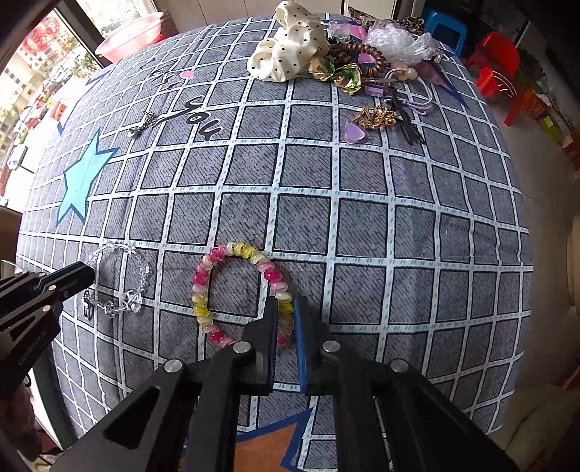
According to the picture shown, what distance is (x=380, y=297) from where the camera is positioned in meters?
0.131

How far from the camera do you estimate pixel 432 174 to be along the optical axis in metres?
0.142

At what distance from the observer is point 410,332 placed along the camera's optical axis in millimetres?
123

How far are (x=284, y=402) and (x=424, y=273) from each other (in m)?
0.128

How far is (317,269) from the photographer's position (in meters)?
0.136

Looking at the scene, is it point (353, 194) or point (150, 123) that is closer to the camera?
point (353, 194)

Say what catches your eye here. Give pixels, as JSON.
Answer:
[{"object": "pink-and-yellow bead bracelet", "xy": [236, 290]}]

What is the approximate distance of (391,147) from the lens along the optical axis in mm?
146

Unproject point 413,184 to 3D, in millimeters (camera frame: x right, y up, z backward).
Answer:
(95, 47, -140)

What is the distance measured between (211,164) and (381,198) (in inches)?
4.98

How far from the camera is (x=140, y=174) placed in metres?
0.160

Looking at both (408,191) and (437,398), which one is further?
(408,191)

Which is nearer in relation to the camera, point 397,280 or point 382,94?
point 397,280

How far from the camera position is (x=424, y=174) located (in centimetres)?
14.2

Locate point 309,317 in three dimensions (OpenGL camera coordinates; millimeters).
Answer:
(11, -31, -96)

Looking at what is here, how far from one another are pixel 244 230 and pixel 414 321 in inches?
5.10

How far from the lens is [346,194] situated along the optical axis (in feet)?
0.463

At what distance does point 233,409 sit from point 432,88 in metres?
0.304
